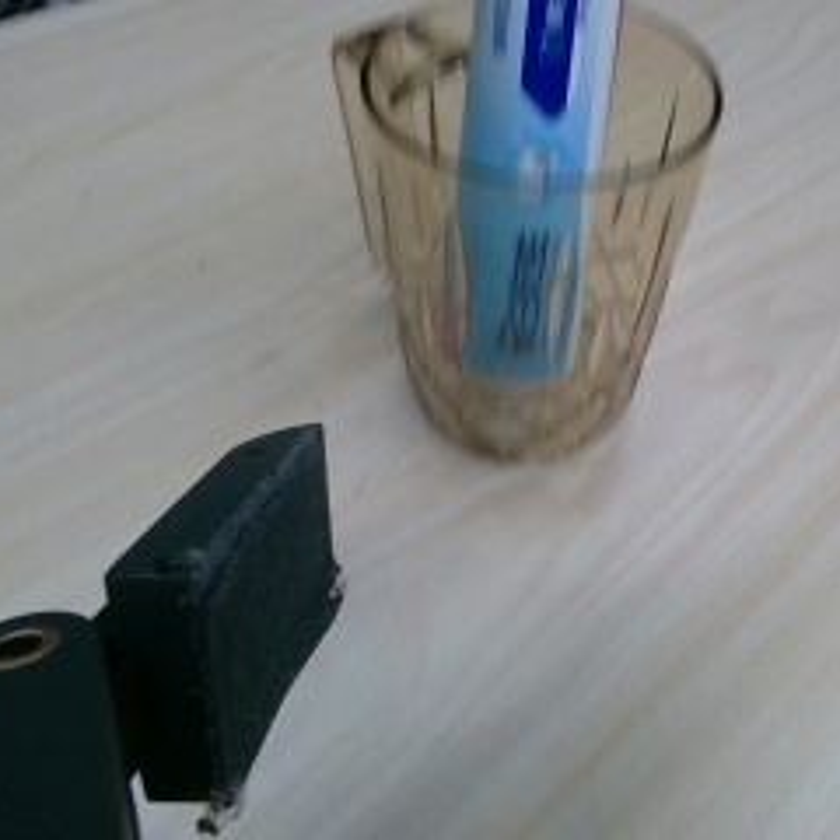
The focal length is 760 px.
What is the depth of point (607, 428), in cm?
22.5
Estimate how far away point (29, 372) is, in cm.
23.3
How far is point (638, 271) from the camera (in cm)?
18.3
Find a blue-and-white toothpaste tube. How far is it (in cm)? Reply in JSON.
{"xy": [544, 43], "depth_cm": 15.5}
